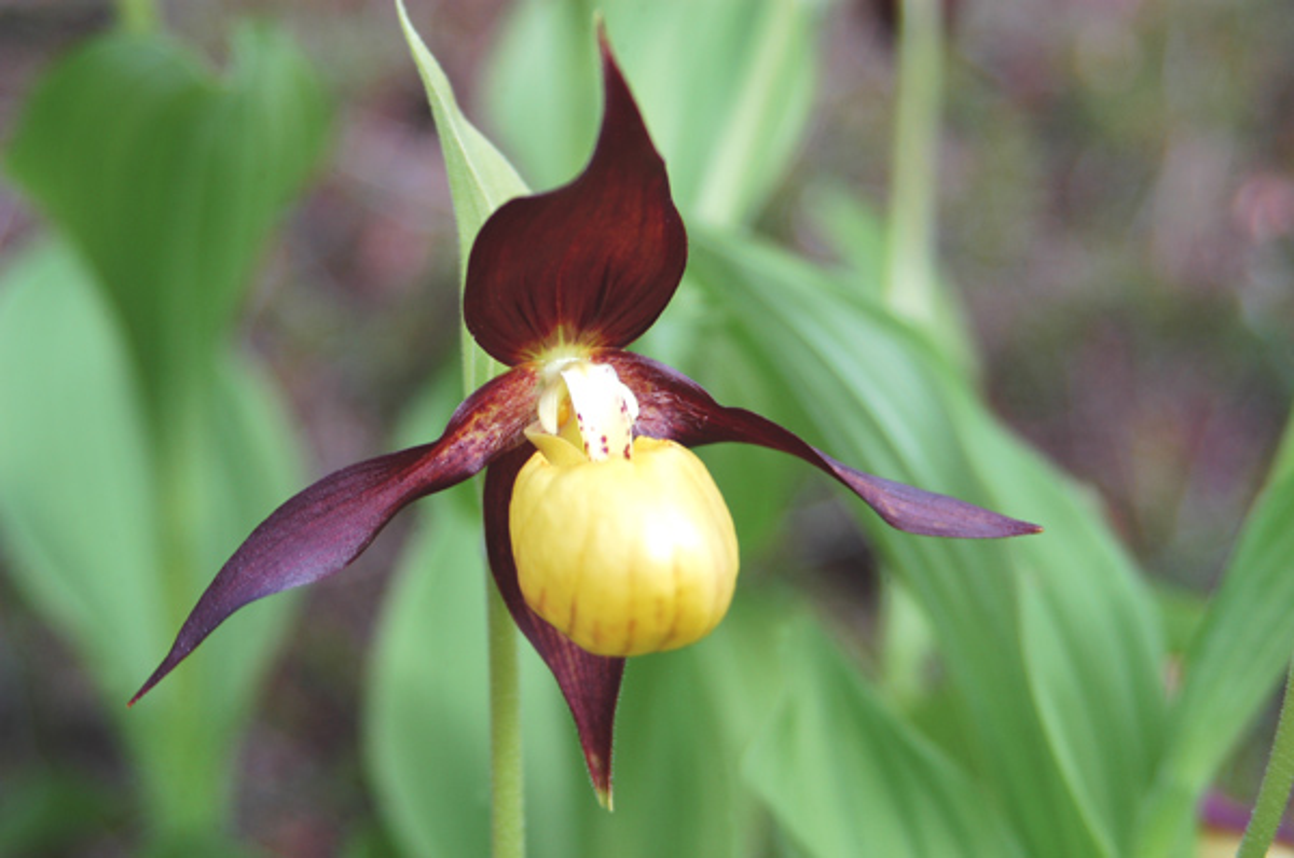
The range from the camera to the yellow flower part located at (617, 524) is 151 millimeters.
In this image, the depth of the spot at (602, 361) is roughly 169 millimeters.
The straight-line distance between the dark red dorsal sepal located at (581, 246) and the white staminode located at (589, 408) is 19 millimeters.
